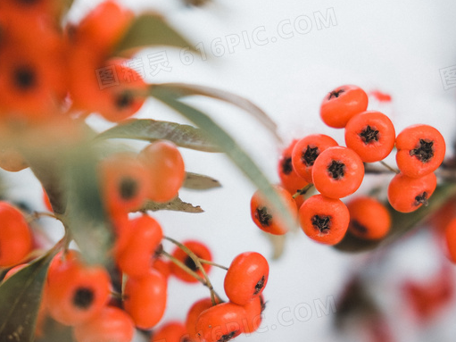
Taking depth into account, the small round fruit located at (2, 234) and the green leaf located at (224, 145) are 31 mm apart.
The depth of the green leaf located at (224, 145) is 65 mm.
